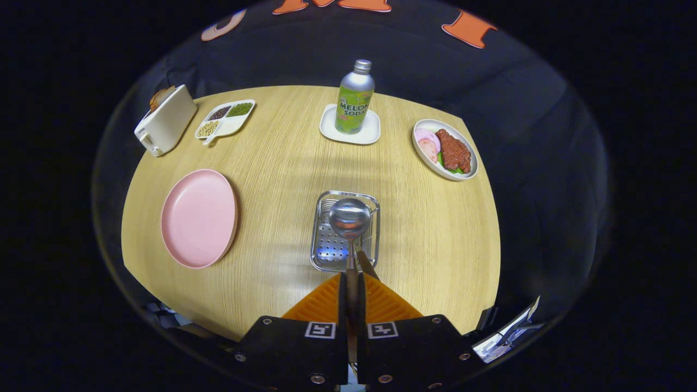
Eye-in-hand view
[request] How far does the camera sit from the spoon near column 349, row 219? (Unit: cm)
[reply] It's roughly 18.1 cm from the lens.
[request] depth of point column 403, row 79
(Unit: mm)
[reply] The depth is 445 mm.
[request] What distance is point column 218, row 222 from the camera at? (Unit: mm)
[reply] Estimated at 250 mm.
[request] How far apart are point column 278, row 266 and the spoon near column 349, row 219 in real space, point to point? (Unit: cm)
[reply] The distance is about 16.9 cm.
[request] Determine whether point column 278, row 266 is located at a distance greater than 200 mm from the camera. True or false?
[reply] True.
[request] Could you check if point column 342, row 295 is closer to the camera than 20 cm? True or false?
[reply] True.
